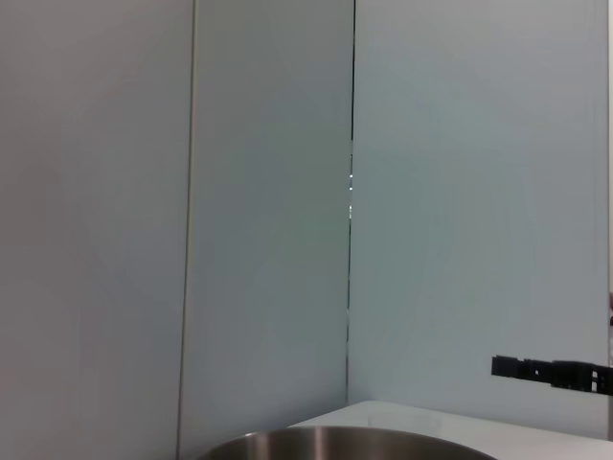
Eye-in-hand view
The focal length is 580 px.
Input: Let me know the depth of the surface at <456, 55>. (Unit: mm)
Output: around 918 mm
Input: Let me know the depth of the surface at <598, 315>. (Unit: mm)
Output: around 788 mm
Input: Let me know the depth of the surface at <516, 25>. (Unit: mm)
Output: around 868 mm
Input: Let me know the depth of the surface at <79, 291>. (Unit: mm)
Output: around 560 mm
